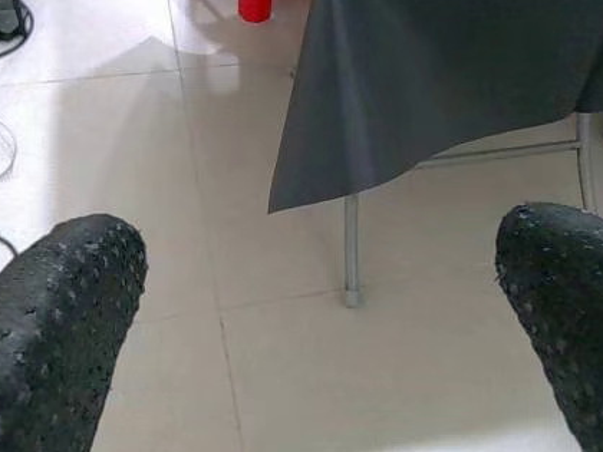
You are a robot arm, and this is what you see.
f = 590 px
proximity winner the spot at pixel (270, 316) vs the spot at pixel (187, 132) ... The spot at pixel (270, 316).
more remote of the spot at pixel (204, 125) and the spot at pixel (168, 325) ... The spot at pixel (204, 125).
how much farther the spot at pixel (226, 9) is than the spot at pixel (564, 373) ... 114 centimetres.
the spot at pixel (352, 237) depth from viewpoint ... 86 centimetres.
